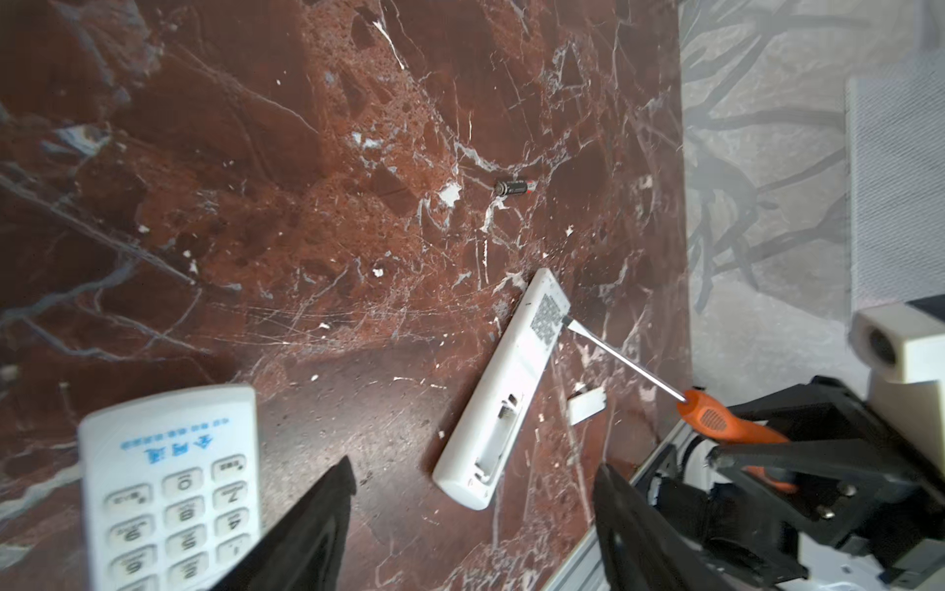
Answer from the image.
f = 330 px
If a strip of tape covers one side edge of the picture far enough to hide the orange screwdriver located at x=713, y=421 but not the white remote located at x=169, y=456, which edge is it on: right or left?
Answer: right
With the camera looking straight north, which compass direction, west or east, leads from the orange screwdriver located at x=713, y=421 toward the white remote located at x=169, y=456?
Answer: west
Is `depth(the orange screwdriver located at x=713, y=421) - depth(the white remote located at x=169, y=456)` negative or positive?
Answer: positive
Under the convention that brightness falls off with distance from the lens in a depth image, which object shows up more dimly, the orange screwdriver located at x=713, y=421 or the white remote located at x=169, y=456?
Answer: the orange screwdriver
